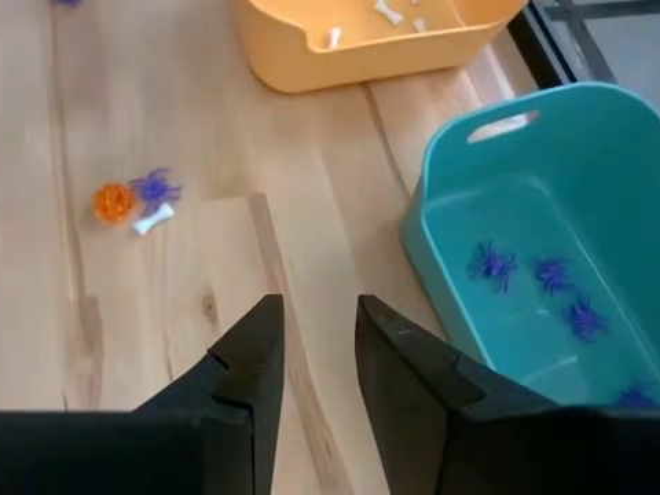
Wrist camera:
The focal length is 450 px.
[request] Want the teal bin located at (583,190) farther from the image centre? Push it from which side, left or right?
[A] right [B] left
[reply] [B] left
[request] Would shifting the gripper slightly rightward, as seen by the camera, bring it nearer to the white bone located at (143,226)?
[A] no [B] yes
[reply] [A] no
[request] Looking at a transparency of this image from its reverse side, is the white bone to the right or left?
[A] left [B] right
[reply] [B] right
